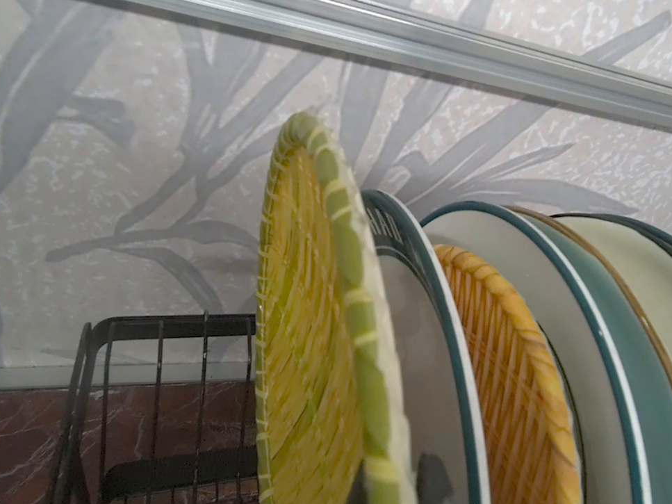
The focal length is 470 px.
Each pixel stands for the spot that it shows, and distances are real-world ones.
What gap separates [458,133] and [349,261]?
1.225ft

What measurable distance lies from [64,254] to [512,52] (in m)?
0.41

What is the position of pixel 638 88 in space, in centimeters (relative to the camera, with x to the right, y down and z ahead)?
(25.7, -12.9, 35.8)

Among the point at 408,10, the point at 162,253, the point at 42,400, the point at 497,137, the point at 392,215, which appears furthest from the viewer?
the point at 42,400

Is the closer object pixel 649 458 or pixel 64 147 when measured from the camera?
pixel 649 458

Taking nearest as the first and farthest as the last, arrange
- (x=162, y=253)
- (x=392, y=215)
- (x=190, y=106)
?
(x=392, y=215) → (x=190, y=106) → (x=162, y=253)

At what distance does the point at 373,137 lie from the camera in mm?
411

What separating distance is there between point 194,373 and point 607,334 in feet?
1.58

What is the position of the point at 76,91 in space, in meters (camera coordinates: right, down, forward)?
(-0.182, -0.109, 0.354)

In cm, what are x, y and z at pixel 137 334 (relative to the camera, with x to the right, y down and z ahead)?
(-10.8, 4.1, 28.3)

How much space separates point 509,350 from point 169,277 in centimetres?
38.6

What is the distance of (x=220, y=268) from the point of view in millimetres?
490

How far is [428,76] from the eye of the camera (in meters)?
0.38

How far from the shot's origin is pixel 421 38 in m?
0.31

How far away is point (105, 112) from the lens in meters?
0.37

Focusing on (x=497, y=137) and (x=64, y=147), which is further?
(x=497, y=137)

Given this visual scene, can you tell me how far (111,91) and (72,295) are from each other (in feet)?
0.69

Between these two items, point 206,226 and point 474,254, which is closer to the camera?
point 474,254

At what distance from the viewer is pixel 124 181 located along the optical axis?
0.41 metres

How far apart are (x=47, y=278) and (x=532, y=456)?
45.0 cm

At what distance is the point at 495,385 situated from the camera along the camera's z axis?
17.9cm

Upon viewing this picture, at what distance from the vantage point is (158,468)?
416 mm

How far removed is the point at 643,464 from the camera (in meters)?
0.13
